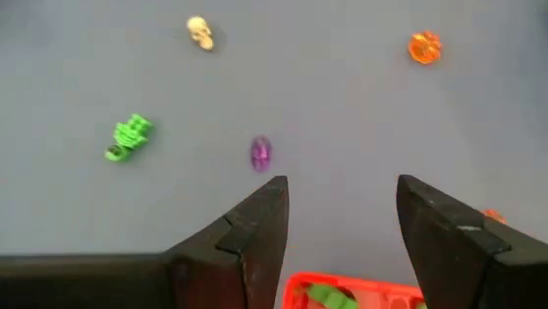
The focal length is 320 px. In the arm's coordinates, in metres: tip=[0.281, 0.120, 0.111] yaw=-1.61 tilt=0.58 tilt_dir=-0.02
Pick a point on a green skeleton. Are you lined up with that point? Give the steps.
Green skeleton: pixel (130, 132)
Going straight down, the gripper lands at: (330, 203)
Gap right in the image ≈ -0.139 m
Gap up in the image ≈ 0.047 m
Image right, in the arm's axes = (cos(yaw), sin(yaw)) = (cos(-1.61), sin(-1.61)) = (-0.039, -0.999)
Image up, in the arm's axes = (-sin(yaw), cos(yaw)) = (0.999, -0.039)
Move = gap right · image right + gap up · image up = -0.139 · (-0.039, -0.999) + 0.047 · (0.999, -0.039) = (0.052, 0.137) m
New position = tip + move = (0.281, 0.120) + (0.052, 0.137) = (0.333, 0.257) m
Length of the move = √(0.052² + 0.137²) = 0.147 m
Lined up (within 0.02 m)? 0.147 ≥ 0.02, so no
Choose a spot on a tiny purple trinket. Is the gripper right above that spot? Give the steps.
Tiny purple trinket: pixel (260, 145)
Going straight down, the gripper lands at: (330, 203)
Gap right in the image ≈ -0.050 m
Gap up in the image ≈ 0.040 m
Image right, in the arm's axes = (cos(yaw), sin(yaw)) = (cos(-1.61), sin(-1.61)) = (-0.039, -0.999)
Image up, in the arm's axes = (-sin(yaw), cos(yaw)) = (0.999, -0.039)
Move = gap right · image right + gap up · image up = -0.050 · (-0.039, -0.999) + 0.040 · (0.999, -0.039) = (0.042, 0.048) m
New position = tip + move = (0.281, 0.120) + (0.042, 0.048) = (0.323, 0.168) m
Length of the move = √(0.042² + 0.048²) = 0.064 m
Lined up (within 0.02 m)? 0.064 ≥ 0.02, so no
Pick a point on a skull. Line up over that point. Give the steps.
Skull: pixel (197, 24)
Going straight down, the gripper lands at: (330, 203)
Gap right in the image ≈ -0.098 m
Gap up in the image ≈ 0.129 m
Image right, in the arm's axes = (cos(yaw), sin(yaw)) = (cos(-1.61), sin(-1.61)) = (-0.039, -0.999)
Image up, in the arm's axes = (-sin(yaw), cos(yaw)) = (0.999, -0.039)
Move = gap right · image right + gap up · image up = -0.098 · (-0.039, -0.999) + 0.129 · (0.999, -0.039) = (0.133, 0.093) m
New position = tip + move = (0.281, 0.120) + (0.133, 0.093) = (0.414, 0.213) m
Length of the move = √(0.133² + 0.093²) = 0.162 m
Lined up already (within 0.02 m)? 0.162 ≥ 0.02, so no
